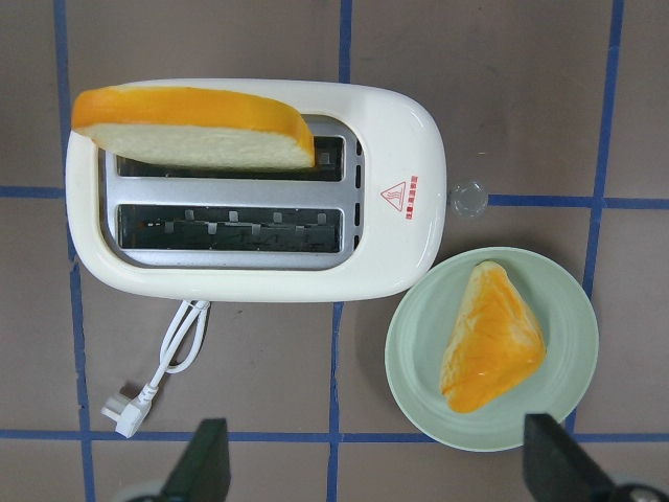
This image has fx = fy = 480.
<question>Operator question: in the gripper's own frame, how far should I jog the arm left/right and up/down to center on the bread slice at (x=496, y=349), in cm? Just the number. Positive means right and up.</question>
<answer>(12.5, -5.2)</answer>
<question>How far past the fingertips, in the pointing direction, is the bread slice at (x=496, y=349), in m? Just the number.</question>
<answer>0.257</answer>
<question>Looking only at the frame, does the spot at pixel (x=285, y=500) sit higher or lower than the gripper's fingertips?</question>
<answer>lower</answer>
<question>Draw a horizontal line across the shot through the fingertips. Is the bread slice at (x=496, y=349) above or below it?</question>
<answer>above</answer>
